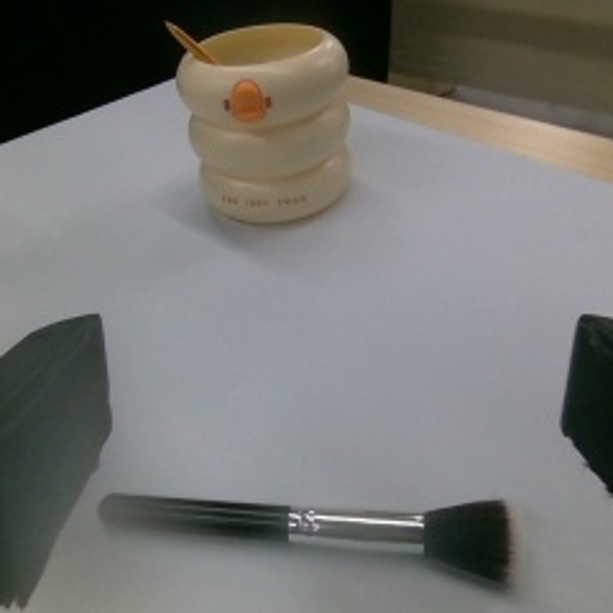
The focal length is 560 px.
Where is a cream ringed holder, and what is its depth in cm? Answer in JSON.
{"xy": [266, 121], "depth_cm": 30.4}
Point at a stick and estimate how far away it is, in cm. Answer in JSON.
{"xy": [192, 44], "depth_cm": 31.5}
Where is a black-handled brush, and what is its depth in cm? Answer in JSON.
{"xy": [310, 524], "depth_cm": 19.3}
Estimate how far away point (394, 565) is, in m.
0.188
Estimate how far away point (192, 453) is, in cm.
23.2
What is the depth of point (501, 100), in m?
1.470
